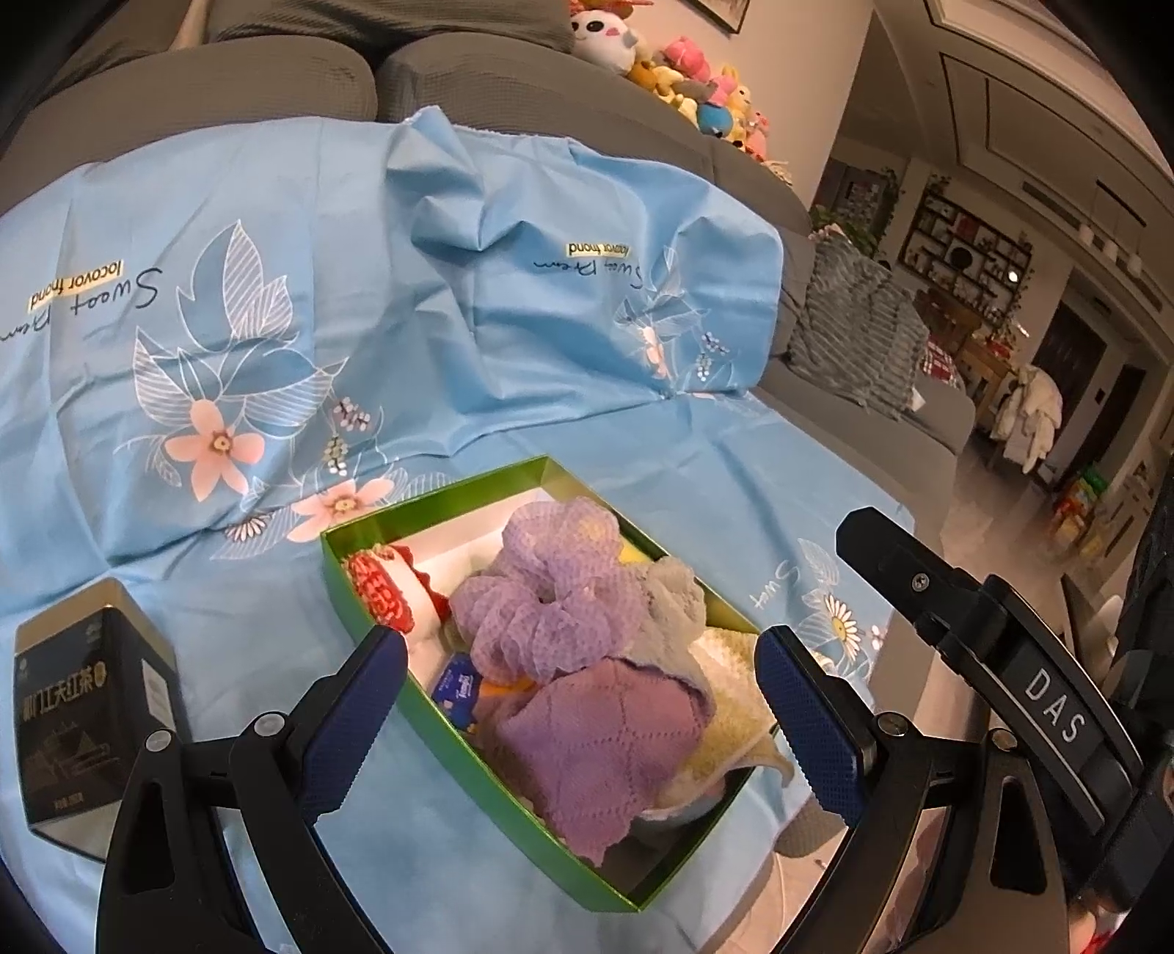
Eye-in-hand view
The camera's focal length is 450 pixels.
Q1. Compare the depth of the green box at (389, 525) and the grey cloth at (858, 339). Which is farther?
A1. the grey cloth

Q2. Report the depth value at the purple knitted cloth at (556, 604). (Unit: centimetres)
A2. approximately 23.7 centimetres

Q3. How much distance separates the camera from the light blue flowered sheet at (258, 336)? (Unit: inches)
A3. approximately 10.2 inches

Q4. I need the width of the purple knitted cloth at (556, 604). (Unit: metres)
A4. approximately 0.102 metres

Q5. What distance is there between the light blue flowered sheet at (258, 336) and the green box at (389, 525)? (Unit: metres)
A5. approximately 0.183 metres

